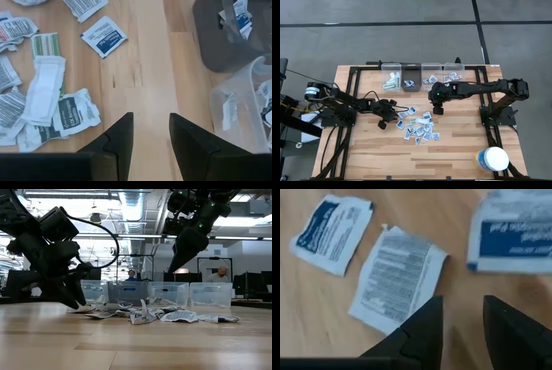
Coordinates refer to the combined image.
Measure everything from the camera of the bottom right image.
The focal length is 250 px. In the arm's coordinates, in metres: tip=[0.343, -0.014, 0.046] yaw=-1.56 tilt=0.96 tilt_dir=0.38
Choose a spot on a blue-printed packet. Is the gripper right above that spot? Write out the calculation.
Blue-printed packet: pixel (526, 231)
Spot straight below the gripper: (470, 312)
Offset right in the picture ≈ 0.031 m
Offset up in the picture ≈ 0.034 m
Picture right, in the arm's axes = (cos(yaw), sin(yaw)) = (cos(-1.56), sin(-1.56)) = (0.011, -1.000)
Picture up, in the arm's axes = (-sin(yaw), cos(yaw)) = (1.000, 0.011)
Move = offset right · picture right + offset up · picture up = 0.031 · (0.011, -1.000) + 0.034 · (1.000, 0.011) = (0.034, -0.031) m
Goal = tip + move = (0.343, -0.014) + (0.034, -0.031) = (0.377, -0.045) m
Length of the move = √(0.034² + (-0.031)²) = 0.046 m
Lined up (within 0.02 m)? 0.046 ≥ 0.02, so no
